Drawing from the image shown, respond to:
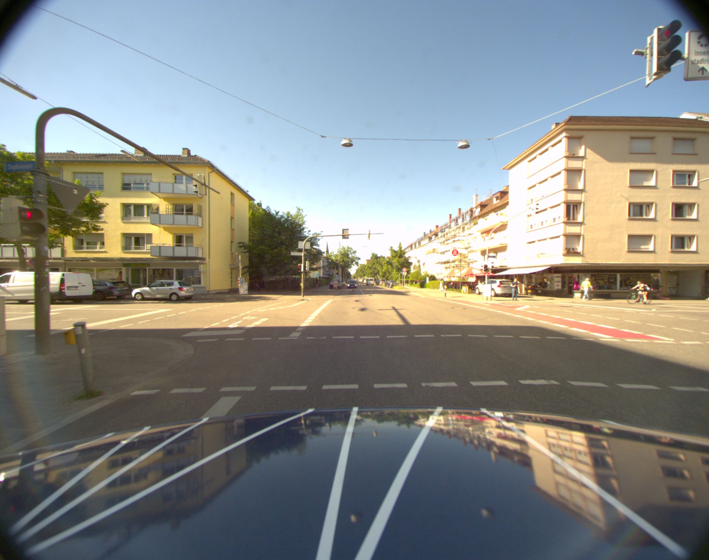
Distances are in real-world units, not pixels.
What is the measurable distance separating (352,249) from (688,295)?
57043 millimetres

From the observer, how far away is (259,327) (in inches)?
333

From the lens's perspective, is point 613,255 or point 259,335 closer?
point 259,335

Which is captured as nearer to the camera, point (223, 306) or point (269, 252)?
point (223, 306)

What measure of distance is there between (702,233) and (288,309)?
3472 centimetres

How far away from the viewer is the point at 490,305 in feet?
53.8

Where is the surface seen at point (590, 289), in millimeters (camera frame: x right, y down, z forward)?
(18514, 498, 19628)

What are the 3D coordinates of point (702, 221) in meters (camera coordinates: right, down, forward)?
(29.72, -5.24, 21.38)

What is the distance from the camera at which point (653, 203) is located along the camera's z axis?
21178 millimetres

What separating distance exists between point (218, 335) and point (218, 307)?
7.62m

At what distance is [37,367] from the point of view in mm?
4644

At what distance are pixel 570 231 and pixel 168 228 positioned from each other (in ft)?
116

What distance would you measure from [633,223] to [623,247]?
2.19m

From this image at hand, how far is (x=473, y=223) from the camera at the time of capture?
4057 centimetres

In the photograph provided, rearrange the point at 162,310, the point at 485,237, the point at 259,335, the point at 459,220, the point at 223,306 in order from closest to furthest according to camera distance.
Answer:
1. the point at 259,335
2. the point at 162,310
3. the point at 223,306
4. the point at 485,237
5. the point at 459,220

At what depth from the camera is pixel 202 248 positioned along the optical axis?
2296 centimetres

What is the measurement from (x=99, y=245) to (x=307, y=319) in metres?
25.9

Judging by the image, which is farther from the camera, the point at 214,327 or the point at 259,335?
the point at 214,327

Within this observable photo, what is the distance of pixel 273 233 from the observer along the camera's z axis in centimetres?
2834

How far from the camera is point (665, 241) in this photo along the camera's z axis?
839 inches

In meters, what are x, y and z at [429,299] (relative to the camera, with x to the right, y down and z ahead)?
(6.24, 1.42, 20.98)

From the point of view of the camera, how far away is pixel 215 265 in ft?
80.2

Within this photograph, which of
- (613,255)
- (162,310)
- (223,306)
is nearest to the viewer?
(162,310)
